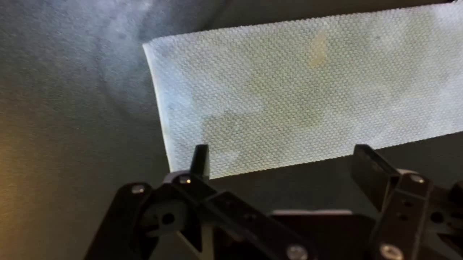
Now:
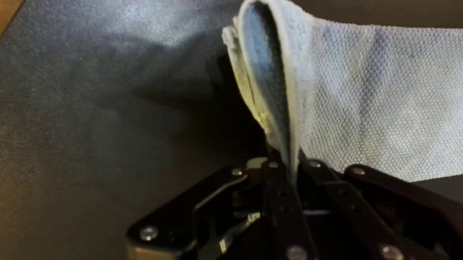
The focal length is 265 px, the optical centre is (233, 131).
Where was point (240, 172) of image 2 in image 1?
on the gripper
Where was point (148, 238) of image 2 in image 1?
on the gripper
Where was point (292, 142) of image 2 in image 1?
moved
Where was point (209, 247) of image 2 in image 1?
on the gripper
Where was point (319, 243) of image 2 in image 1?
on the gripper
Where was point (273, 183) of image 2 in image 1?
on the gripper
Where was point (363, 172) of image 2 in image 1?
on the gripper
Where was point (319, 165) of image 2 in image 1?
on the gripper
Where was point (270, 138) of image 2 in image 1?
moved
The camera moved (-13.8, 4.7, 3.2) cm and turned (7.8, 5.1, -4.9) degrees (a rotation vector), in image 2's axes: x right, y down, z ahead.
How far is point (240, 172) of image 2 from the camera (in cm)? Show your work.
In image 1: it moves with the camera, so can't triangulate
Depth ≈ 12.3 cm
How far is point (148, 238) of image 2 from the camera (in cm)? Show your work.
In image 1: it moves with the camera, so can't triangulate
Depth ≈ 8.3 cm
